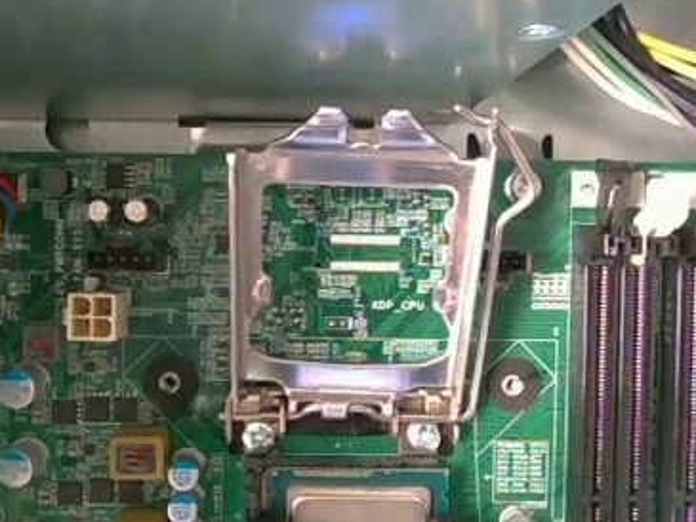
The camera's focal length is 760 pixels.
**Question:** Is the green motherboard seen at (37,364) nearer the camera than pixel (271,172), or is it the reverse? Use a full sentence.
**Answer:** Of the green motherboard seen at (37,364) and pixel (271,172), the camera is closer to pixel (271,172).

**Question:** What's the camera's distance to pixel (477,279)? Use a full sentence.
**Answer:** The distance from the camera to pixel (477,279) is 14.2 cm.

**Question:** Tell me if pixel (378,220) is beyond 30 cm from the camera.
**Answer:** No.

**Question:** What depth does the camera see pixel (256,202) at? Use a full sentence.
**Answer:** The range from the camera to pixel (256,202) is 13.9 cm.

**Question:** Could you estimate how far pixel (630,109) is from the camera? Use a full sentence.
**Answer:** In this image, the depth of pixel (630,109) is roughly 17.7 cm.

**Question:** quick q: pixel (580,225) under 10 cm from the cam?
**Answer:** No.

